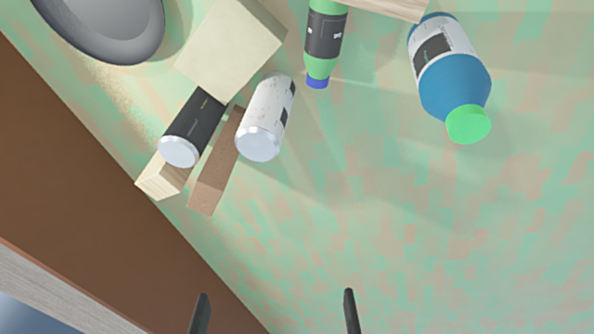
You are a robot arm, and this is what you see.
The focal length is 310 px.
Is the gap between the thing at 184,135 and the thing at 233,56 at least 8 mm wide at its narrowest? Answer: no
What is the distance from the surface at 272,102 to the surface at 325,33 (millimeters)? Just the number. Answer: 98
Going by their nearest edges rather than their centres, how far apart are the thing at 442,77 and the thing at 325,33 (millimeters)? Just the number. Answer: 77
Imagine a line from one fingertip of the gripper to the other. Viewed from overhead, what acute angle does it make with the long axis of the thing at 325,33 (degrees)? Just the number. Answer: 83
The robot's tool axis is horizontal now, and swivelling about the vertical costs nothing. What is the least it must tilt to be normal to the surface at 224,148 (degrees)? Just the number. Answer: 0
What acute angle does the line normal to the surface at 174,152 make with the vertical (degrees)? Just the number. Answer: 0
